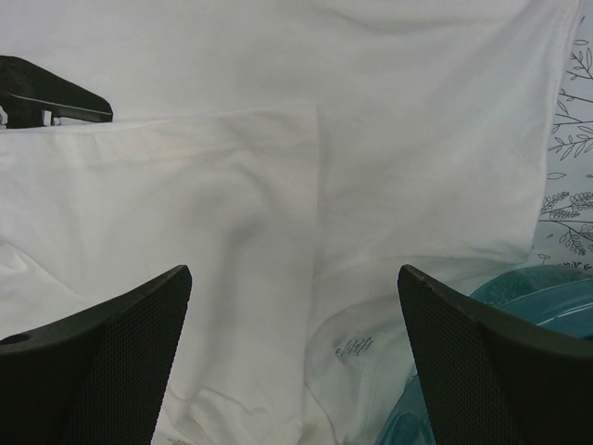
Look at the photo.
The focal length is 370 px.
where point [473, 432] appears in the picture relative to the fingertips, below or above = below
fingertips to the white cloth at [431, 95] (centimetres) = 11.2
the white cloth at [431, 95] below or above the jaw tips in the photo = above
